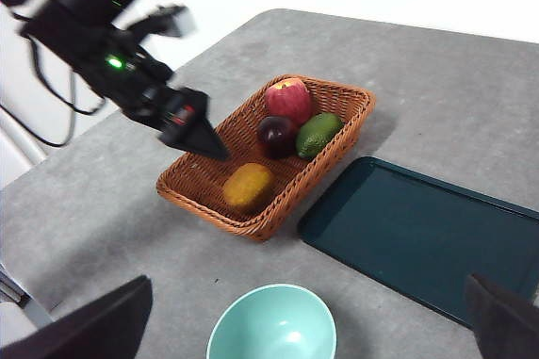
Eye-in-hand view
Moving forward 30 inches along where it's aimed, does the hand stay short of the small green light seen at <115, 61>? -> no
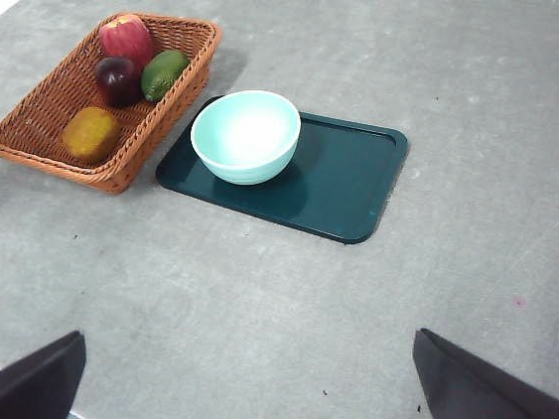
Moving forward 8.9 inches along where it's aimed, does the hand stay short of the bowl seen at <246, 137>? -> yes
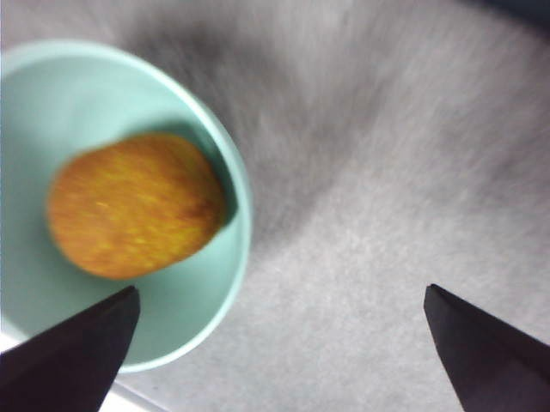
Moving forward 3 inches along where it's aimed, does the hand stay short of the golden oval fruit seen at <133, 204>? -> no
